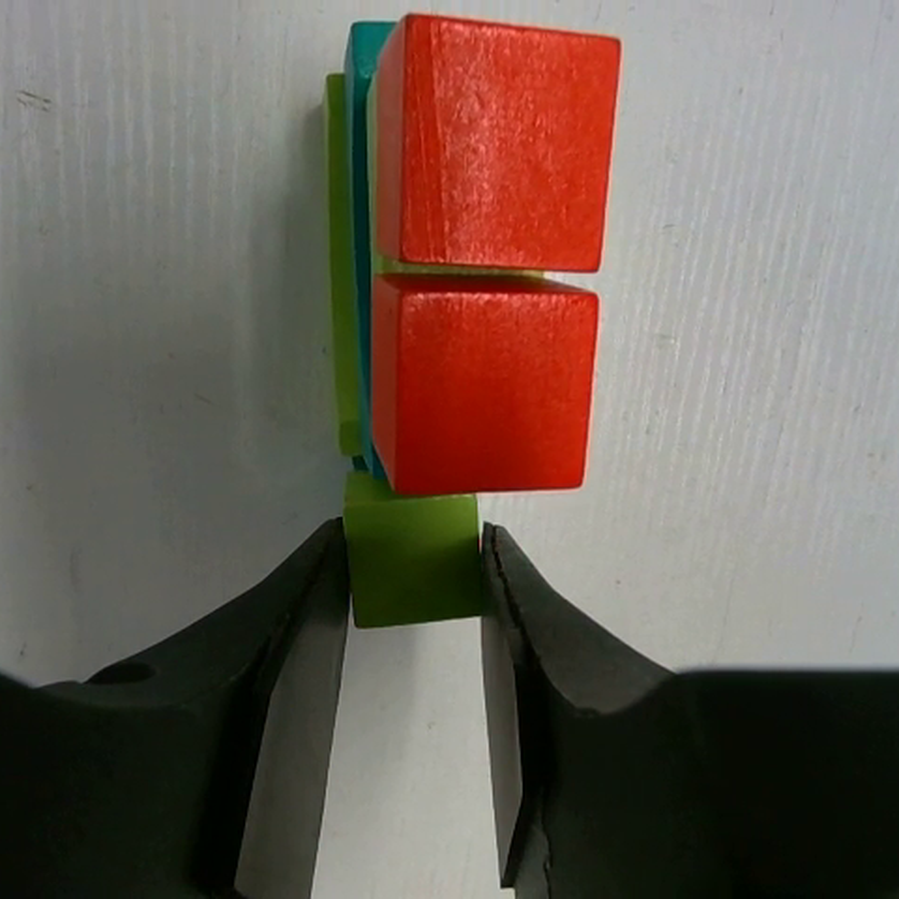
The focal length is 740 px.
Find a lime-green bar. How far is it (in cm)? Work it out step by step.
Position in the image: (345, 347)
Edges: (331, 76), (351, 455)
Apparent span = sqrt((351 - 331)^2 + (455 - 76)^2) = 380 px
True span ≈ 7.2 cm
Distance = focal length * true span / apparent span = 740 * 7.2 / 380 = 14.0 cm
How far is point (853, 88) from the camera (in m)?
0.182
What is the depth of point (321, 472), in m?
0.179
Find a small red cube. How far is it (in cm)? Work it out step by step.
Position in the image: (482, 360)
Edges: (485, 278), (485, 491)
Apparent span = 491 - 278 = 213 px
True span ≈ 2.6 cm
Distance = focal length * true span / apparent span = 740 * 2.6 / 213 = 9.0 cm
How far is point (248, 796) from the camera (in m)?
0.069
